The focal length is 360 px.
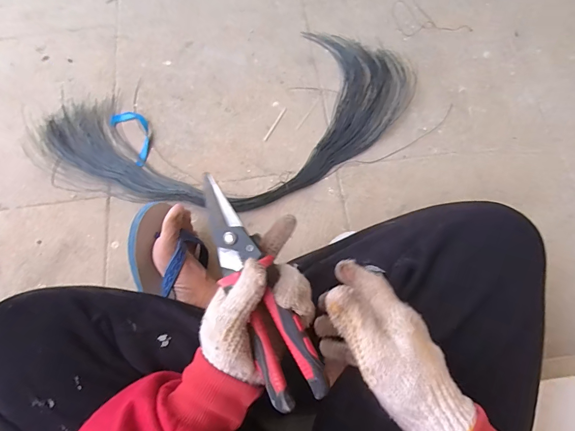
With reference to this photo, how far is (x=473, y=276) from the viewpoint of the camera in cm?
33.7

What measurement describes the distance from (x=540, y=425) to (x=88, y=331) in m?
0.571

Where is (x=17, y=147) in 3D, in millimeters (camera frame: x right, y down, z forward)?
(-506, -128, 672)

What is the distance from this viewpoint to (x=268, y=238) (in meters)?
0.339

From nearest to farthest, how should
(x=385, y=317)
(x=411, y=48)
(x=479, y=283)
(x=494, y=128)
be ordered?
(x=385, y=317) → (x=479, y=283) → (x=494, y=128) → (x=411, y=48)

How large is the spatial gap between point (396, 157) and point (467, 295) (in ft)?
1.153

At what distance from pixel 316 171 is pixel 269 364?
0.383 metres

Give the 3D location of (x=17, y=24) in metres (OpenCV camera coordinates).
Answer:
(-0.571, -0.404, 0.760)

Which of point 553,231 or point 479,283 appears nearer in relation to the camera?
point 479,283

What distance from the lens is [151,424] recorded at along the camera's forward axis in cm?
30.6

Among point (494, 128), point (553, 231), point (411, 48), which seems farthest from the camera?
point (411, 48)

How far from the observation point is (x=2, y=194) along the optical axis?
2.217 feet

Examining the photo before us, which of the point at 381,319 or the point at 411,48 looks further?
the point at 411,48

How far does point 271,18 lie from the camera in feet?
2.470

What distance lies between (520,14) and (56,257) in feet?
3.263

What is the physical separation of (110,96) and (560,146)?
83.9cm

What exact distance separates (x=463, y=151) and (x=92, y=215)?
0.665 metres

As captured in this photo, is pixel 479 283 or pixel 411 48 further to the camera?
pixel 411 48

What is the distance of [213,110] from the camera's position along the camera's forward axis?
692 mm

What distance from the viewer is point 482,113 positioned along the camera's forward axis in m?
0.655

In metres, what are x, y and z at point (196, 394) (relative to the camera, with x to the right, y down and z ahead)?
(-0.080, 0.157, 0.317)

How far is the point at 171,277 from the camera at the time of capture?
1.630 ft

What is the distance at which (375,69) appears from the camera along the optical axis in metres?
0.678
